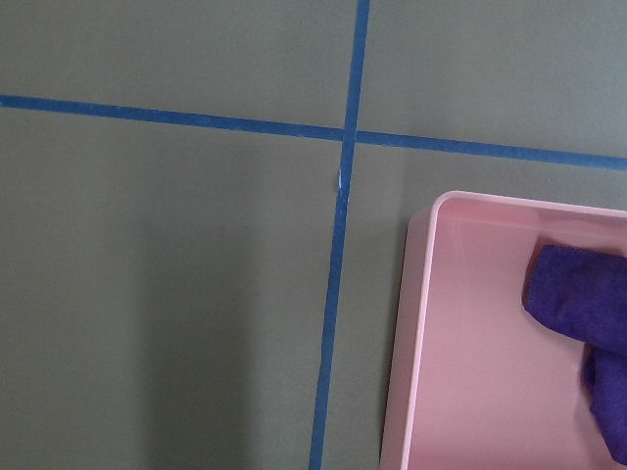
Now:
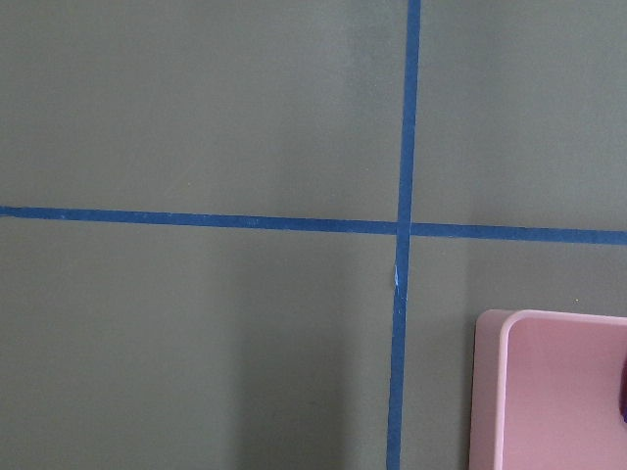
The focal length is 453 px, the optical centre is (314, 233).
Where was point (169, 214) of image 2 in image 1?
[117, 108]
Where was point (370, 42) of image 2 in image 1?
out of view
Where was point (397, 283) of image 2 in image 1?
[340, 186]
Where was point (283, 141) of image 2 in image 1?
[237, 42]
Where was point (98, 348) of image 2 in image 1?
[39, 239]
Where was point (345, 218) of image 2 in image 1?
[295, 123]
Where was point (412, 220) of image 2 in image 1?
[358, 128]
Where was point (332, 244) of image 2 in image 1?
[281, 146]
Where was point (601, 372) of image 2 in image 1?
[509, 269]
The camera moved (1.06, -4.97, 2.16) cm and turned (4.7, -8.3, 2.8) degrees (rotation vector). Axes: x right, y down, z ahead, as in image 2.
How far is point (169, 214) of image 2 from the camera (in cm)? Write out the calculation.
Same point in image 1: (117, 108)
Lens distortion: small
Corrected for the turn = (117, 108) rotated by (-4.7, 8.3, -2.8) degrees = (189, 160)
Shift in y = 160 - 214 = -54 px
Pixels from centre = 160 - 233 = -73 px
Depth = (focal length × move down - pixels from centre × move ahead) / shift = (453 × (-4.97) - (-73) × 2.16) / (-54) = (-2251.41 - (-157.68)) / (-54) = -2093.73 / (-54) = 38.8 cm
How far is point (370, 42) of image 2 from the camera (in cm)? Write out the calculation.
Same point in image 1: out of view, so can't triangulate
Depth by eye ≈ 36.6 cm
